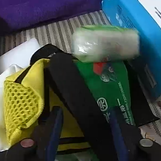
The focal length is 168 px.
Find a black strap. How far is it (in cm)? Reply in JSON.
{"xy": [72, 86], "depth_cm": 12.1}
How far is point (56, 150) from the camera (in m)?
0.080
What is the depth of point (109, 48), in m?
0.128
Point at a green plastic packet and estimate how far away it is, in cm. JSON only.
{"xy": [113, 97], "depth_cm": 12.9}
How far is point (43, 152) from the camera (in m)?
0.070
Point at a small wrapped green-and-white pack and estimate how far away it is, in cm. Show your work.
Position in the image: (104, 42)
Edge pixels: (71, 44), (139, 44)
Apparent span = 139 - 71 = 68 px
Physical span ≈ 5.5 cm
Depth = focal length × physical span / apparent span = 168 × 5.5 / 68 = 13.6 cm
